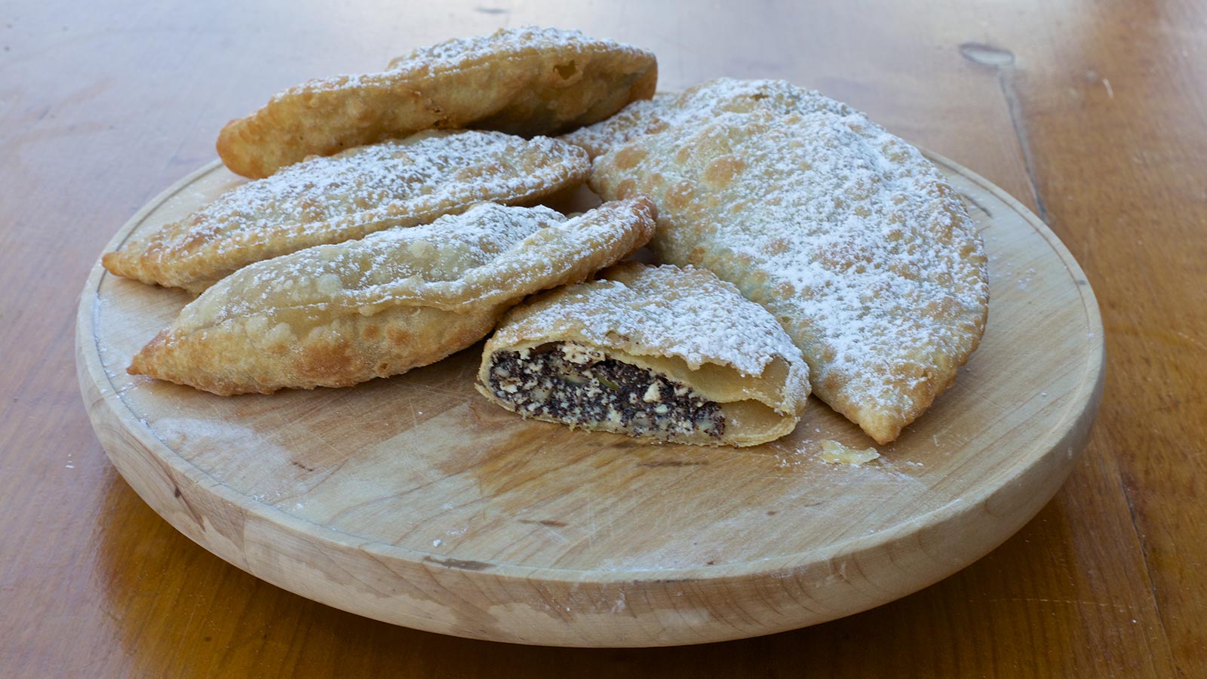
Operator: how far apart the spot at pixel (445,540) and the elongated pastry @ (382,299)
Options: 2 inches | 3 inches
Robot: 3 inches
Operator: what is distance of the elongated pastry @ (382,299) to the camera
Options: 72 inches | 36 inches | 9 inches | 18 inches
Robot: 18 inches
Operator: What is the depth value of the round wooden cutting board @ (597,496)?
Options: 8 inches | 12 inches | 17 inches | 6 inches
Robot: 17 inches
Operator: How far from the camera would you say the spot at pixel (428,504) is?
Options: 11 inches | 25 inches | 17 inches | 38 inches
Robot: 17 inches
Operator: Out of the spot at pixel (551,324) and the spot at pixel (1059,288), which one is the farther away?
Options: the spot at pixel (1059,288) | the spot at pixel (551,324)
Robot: the spot at pixel (1059,288)
Operator: How far off is the spot at pixel (445,540) from whoever took this picture?
Options: 16 inches | 11 inches
Robot: 16 inches
